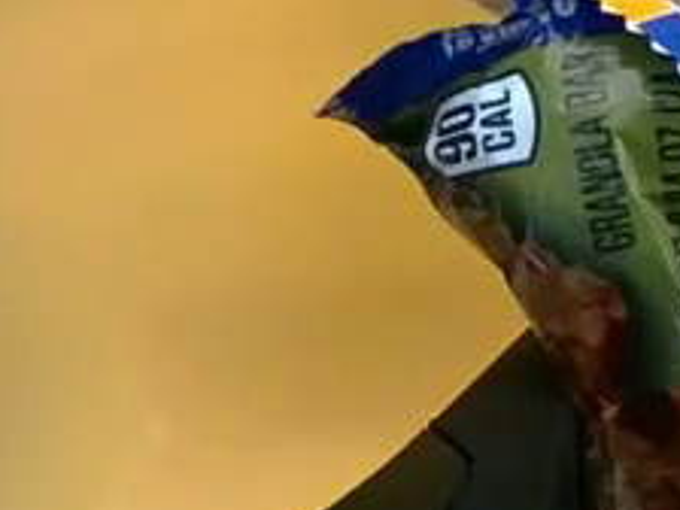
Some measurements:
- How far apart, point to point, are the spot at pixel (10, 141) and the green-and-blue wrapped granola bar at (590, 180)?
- 115mm.
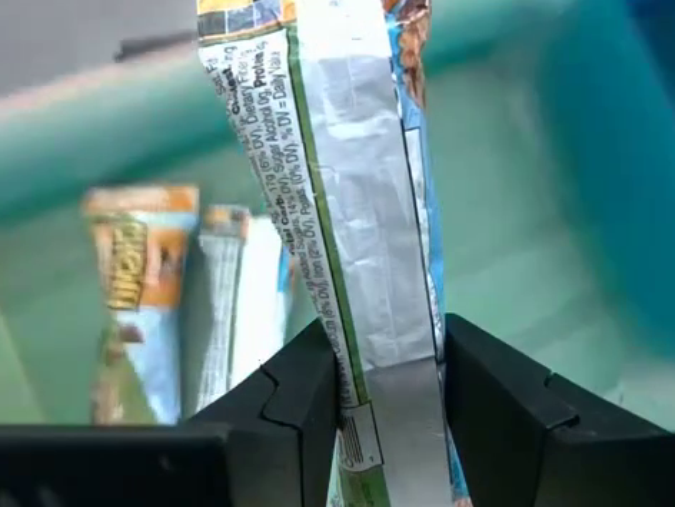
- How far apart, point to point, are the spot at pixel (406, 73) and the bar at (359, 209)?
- 23mm.
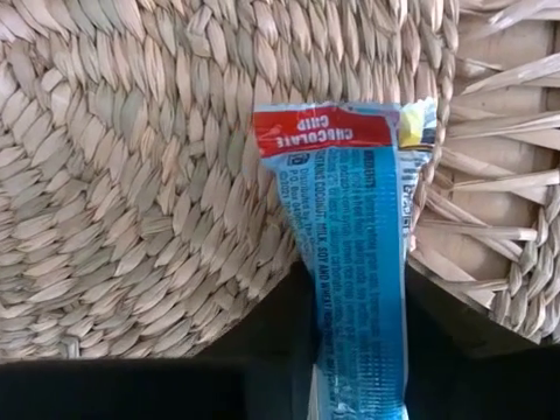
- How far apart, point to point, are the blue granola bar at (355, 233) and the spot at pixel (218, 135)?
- 47mm.
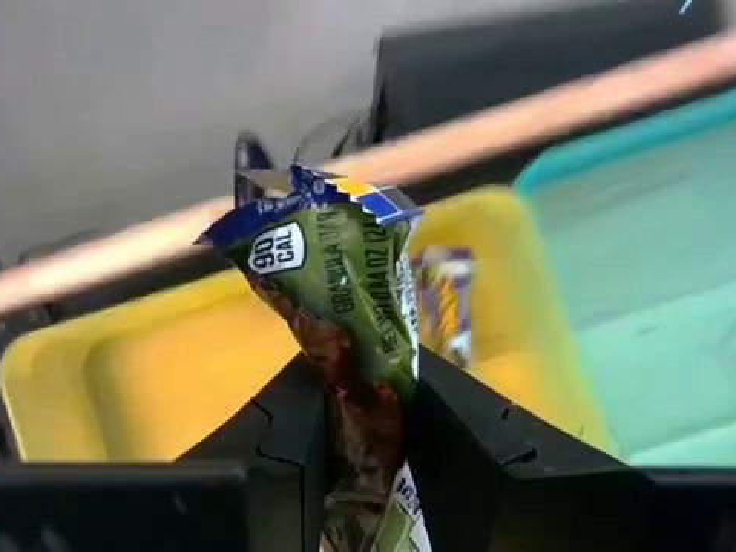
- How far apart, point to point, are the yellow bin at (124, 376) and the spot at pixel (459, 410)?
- 280mm.
